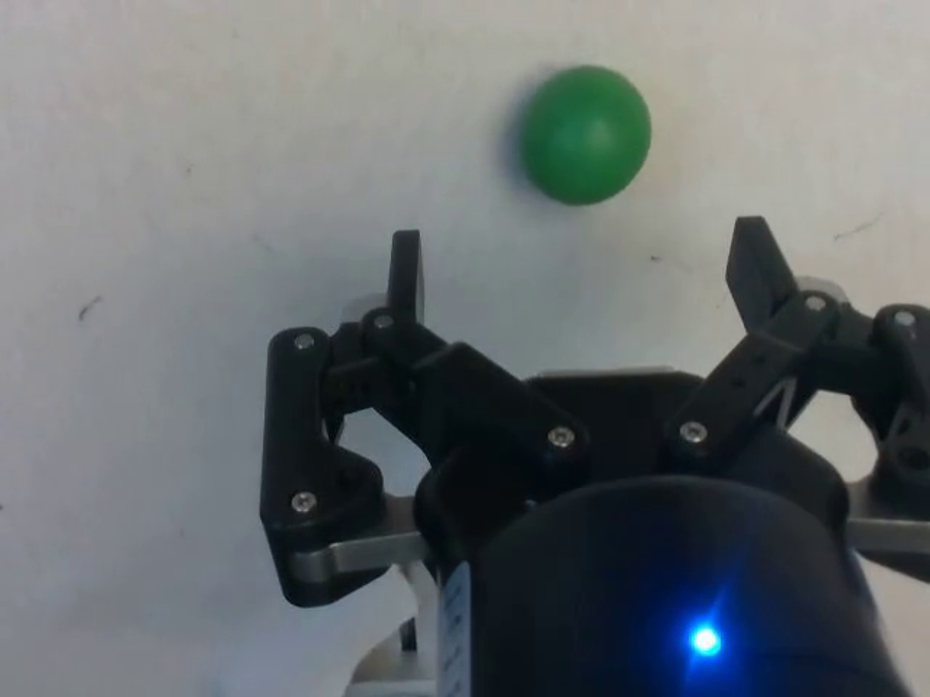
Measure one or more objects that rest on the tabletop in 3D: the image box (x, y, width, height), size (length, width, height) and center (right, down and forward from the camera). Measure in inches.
1. green ball: [520, 65, 131, 140], [1.5, 1.5, 1.5], [1.5, -2.9, 11.5] in

